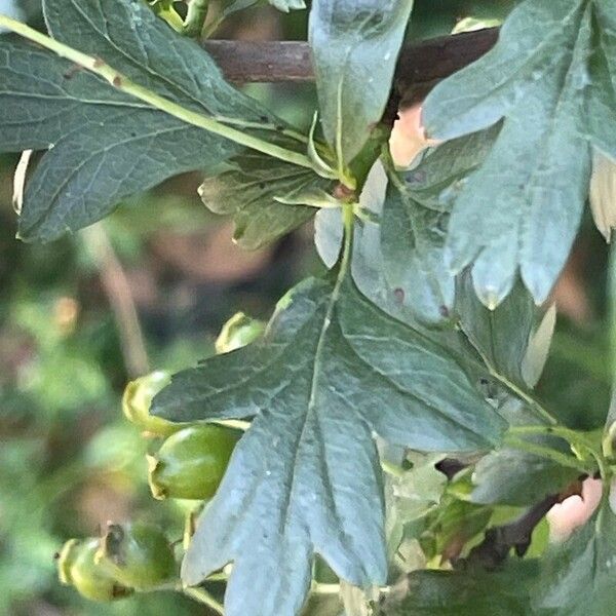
<question>In the actual world, the hawthorn leaf seen at 426,224 is how far from the small green fruit seen at 191,462? No need to be exact. Reply in plain English.</question>
<answer>Straight-line distance, the hawthorn leaf seen at 426,224 to the small green fruit seen at 191,462: 4 cm.</answer>
<question>how far away is the hawthorn leaf seen at 426,224 from the camera in this shot
No need to be exact. Answer in a sentence.</question>
<answer>Judging by eye, the hawthorn leaf seen at 426,224 is 18 cm from the camera.</answer>
<question>From the camera, how far is the cluster of green berry? No need to be exact. Answer in a sentence.</question>
<answer>From the lens, the cluster of green berry is about 19 cm away.</answer>
<question>How far is the surface at 83,169 from me, looking through this camera? No need to be exact. Tell me briefly.</question>
<answer>The depth of the surface at 83,169 is 19 cm.</answer>
<question>Depth estimate for the small green fruit seen at 191,462, please. No need to be exact. Answer in a sentence.</question>
<answer>The distance from the camera to the small green fruit seen at 191,462 is 19 cm.</answer>
<question>What's the camera depth reading for the woody brown branch seen at 301,67? No need to be exact. Answer in a sentence.</question>
<answer>The woody brown branch seen at 301,67 is at a depth of 19 cm.</answer>
<question>Estimate the camera's range to the surface at 345,166. No need to be exact. Answer in a sentence.</question>
<answer>The distance from the camera to the surface at 345,166 is 18 cm.</answer>
